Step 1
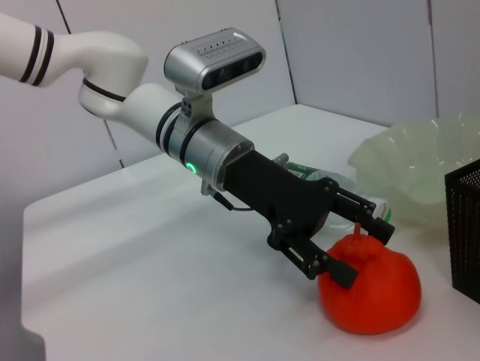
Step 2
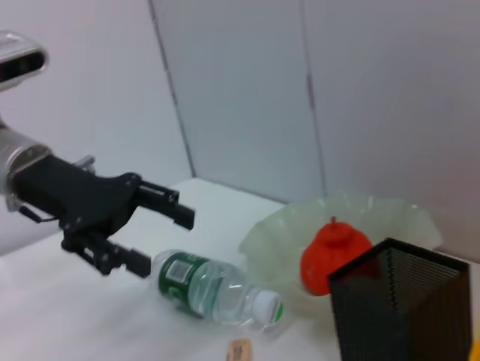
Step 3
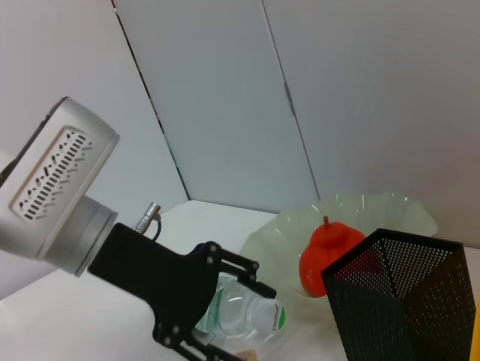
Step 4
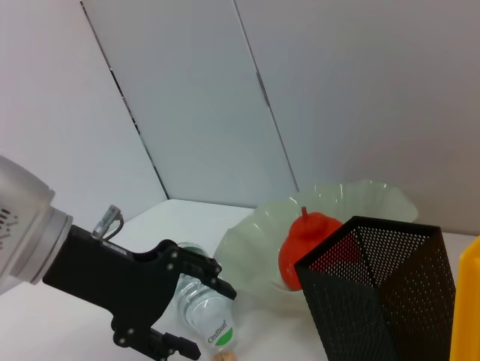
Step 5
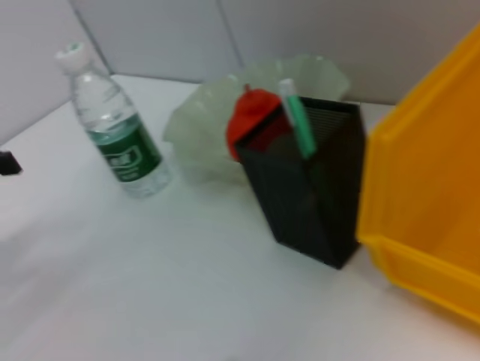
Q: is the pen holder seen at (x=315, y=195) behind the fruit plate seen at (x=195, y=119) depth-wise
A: no
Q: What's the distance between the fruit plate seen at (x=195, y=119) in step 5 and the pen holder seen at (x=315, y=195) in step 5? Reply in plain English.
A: The fruit plate seen at (x=195, y=119) in step 5 and the pen holder seen at (x=315, y=195) in step 5 sit about 28.9 cm from each other.
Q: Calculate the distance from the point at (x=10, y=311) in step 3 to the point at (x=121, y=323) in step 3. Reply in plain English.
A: The distance of the point at (x=10, y=311) in step 3 from the point at (x=121, y=323) in step 3 is about 26.6 cm.
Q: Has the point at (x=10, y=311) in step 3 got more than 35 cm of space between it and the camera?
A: yes
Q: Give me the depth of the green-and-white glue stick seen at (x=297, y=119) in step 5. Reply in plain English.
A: The green-and-white glue stick seen at (x=297, y=119) in step 5 appears at a camera distance of 36.5 cm.
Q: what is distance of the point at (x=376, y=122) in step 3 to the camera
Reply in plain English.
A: In camera coordinates, the point at (x=376, y=122) in step 3 has a depth of 53.4 cm.
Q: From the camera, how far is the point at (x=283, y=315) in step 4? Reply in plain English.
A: The point at (x=283, y=315) in step 4 sits 45.6 cm from the camera.
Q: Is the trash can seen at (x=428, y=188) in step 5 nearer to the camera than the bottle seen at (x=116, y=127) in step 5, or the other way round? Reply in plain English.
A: Comparing how far the bottle seen at (x=116, y=127) in step 5 and the trash can seen at (x=428, y=188) in step 5 are from the camera, the nearer is the trash can.
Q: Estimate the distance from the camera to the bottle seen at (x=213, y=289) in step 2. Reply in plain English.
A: The camera sees the bottle seen at (x=213, y=289) in step 2 at a depth of 48.0 cm.
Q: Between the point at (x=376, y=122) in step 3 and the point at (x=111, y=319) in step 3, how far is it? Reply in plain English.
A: The actual distance between the point at (x=111, y=319) in step 3 and the point at (x=376, y=122) in step 3 is close to 42.3 cm.
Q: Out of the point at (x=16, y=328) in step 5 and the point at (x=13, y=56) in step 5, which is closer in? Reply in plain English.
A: Of the point at (x=16, y=328) in step 5 and the point at (x=13, y=56) in step 5, the one in front from the camera's view is the point at (x=16, y=328) in step 5.
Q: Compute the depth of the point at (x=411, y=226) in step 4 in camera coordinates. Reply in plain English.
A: The point at (x=411, y=226) in step 4 appears at a camera distance of 31.4 cm.
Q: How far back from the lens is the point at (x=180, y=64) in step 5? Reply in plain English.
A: The point at (x=180, y=64) in step 5 has a depth from the camera of 77.0 cm.
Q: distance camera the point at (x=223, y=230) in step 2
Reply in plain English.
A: The point at (x=223, y=230) in step 2 has a depth from the camera of 72.3 cm.
